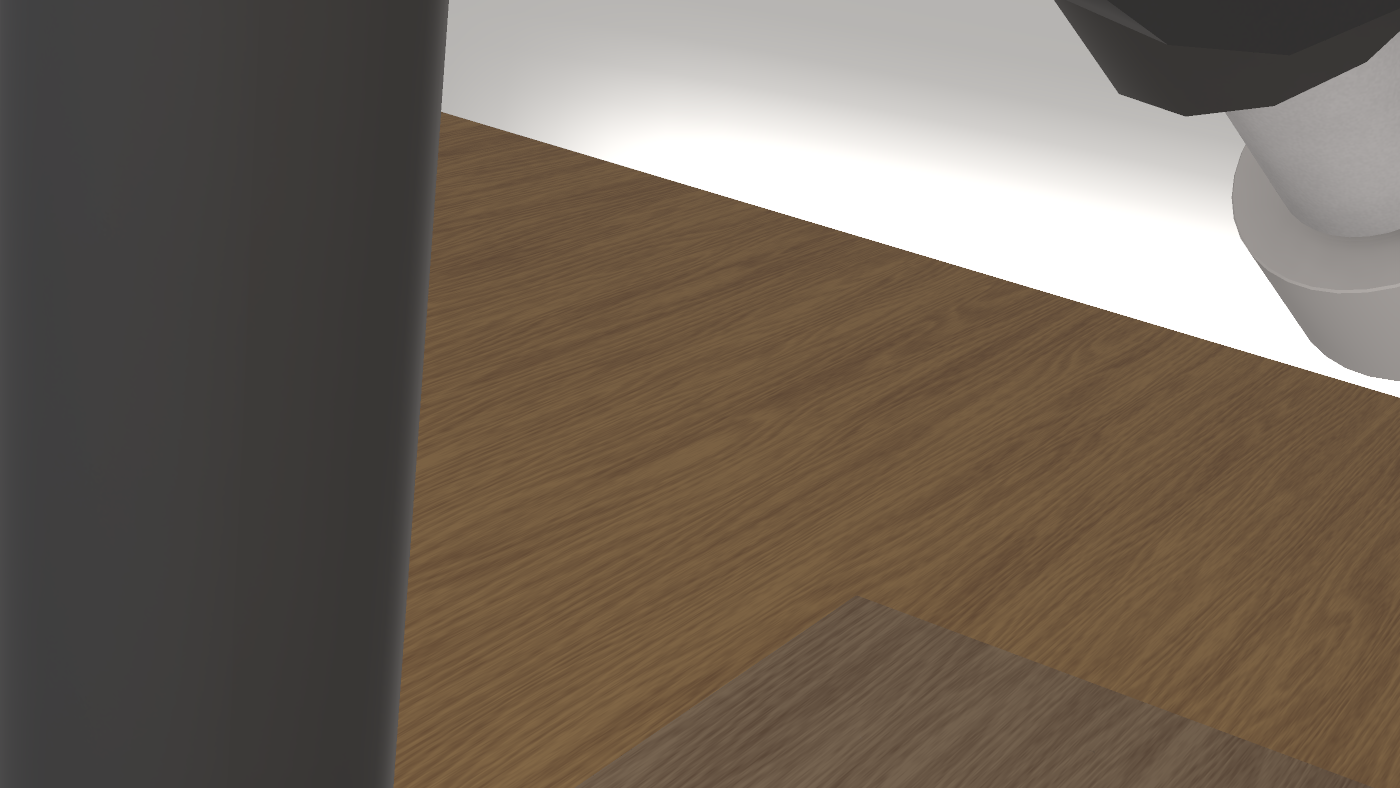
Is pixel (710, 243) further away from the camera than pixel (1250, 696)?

Yes.

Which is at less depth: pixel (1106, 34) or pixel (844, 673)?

Pixel (1106, 34).

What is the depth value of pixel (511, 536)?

320 centimetres.

